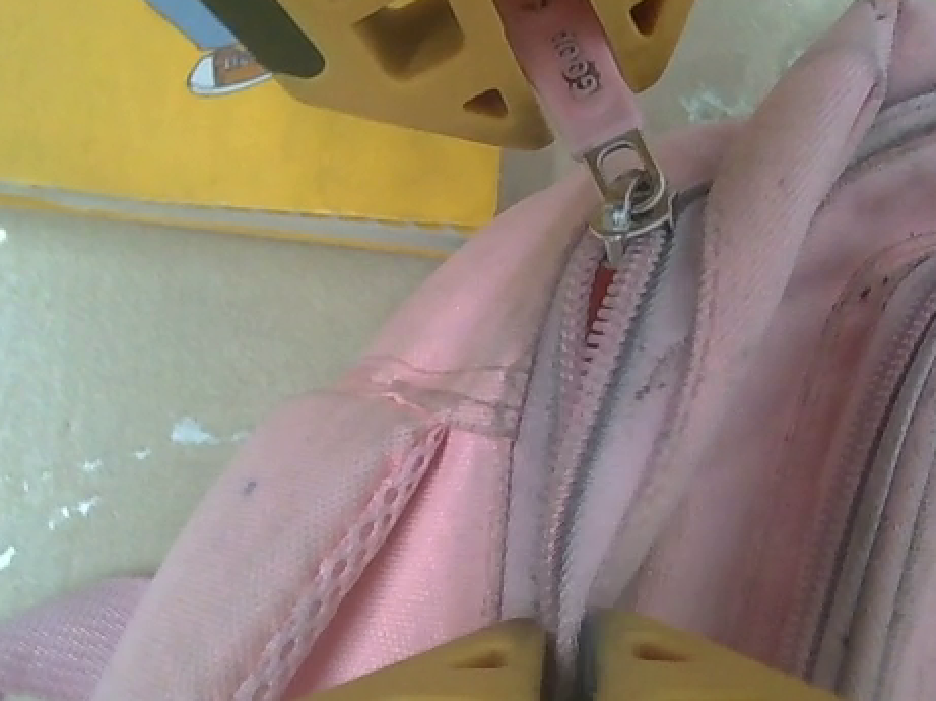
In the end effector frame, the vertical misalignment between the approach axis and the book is 0.050 meters up.
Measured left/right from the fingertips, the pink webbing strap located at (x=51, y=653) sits 0.099 meters to the left.
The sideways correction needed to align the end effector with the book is 0.096 meters to the left.
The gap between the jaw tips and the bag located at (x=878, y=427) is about 0.053 meters.
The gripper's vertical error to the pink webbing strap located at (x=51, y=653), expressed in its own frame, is 0.045 meters down.
